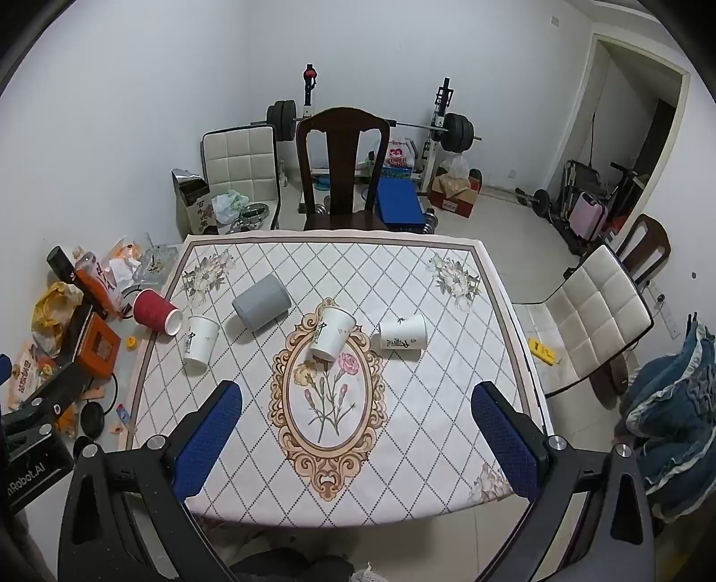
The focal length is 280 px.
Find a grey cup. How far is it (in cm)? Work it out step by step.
Location: (267, 297)
Opposite edges: (251, 286), (273, 318)
Size in pixels = sqrt((273 - 251)^2 + (318 - 286)^2) = 39 px
Physical size: about 8.0 cm
Distance from the camera = focal length * physical size / size in pixels = 280 * 8.0 / 39 = 57.4 cm
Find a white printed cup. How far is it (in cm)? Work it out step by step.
Location: (336, 324)
Opposite edges: (322, 359), (342, 309)
Size in pixels = sqrt((342 - 322)^2 + (359 - 309)^2) = 54 px
Physical size: about 10.2 cm
Distance from the camera = focal length * physical size / size in pixels = 280 * 10.2 / 54 = 52.9 cm
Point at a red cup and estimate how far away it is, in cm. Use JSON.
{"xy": [155, 312], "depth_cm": 49.2}
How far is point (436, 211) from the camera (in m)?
2.17
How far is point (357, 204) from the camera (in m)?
1.92
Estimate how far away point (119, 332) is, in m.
0.52
